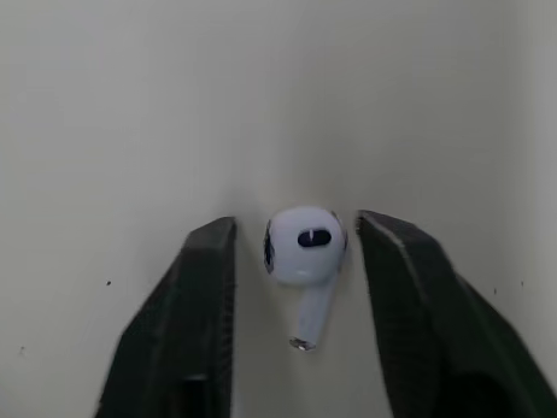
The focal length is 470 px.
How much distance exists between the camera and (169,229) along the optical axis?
102 mm

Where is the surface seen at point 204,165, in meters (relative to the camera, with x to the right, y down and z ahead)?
(-0.016, -0.009, 0.100)

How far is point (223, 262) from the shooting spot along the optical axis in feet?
0.250

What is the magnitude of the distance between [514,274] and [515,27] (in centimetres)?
5.4

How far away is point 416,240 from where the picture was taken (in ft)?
0.260

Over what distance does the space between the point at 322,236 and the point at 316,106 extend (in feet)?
0.090

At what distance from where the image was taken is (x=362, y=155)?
0.102 m

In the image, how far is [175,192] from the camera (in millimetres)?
101

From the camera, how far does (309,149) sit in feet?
0.331

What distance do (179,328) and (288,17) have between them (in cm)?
6.5

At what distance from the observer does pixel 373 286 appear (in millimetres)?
88

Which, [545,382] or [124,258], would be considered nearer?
[545,382]

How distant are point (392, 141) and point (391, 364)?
0.046 metres

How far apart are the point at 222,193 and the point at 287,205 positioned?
0.047 ft

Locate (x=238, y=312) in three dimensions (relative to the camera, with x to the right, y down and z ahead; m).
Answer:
(-0.009, 0.023, 0.104)

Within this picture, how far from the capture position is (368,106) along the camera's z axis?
0.100 meters

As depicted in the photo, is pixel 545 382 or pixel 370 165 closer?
pixel 545 382

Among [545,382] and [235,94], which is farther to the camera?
[235,94]

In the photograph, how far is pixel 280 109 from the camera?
0.099m

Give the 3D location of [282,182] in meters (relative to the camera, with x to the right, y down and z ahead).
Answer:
(0.001, -0.006, 0.101)
